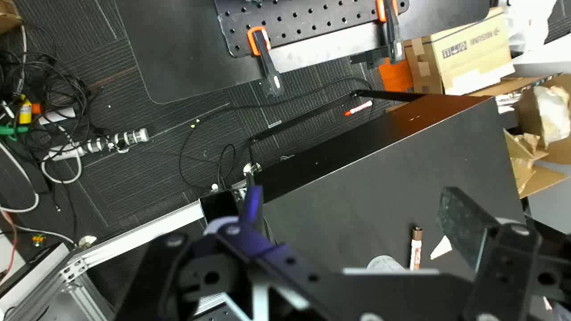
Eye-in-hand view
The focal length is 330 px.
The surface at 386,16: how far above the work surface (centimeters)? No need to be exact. Approx. 2 cm.
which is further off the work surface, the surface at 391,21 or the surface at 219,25 The surface at 391,21.
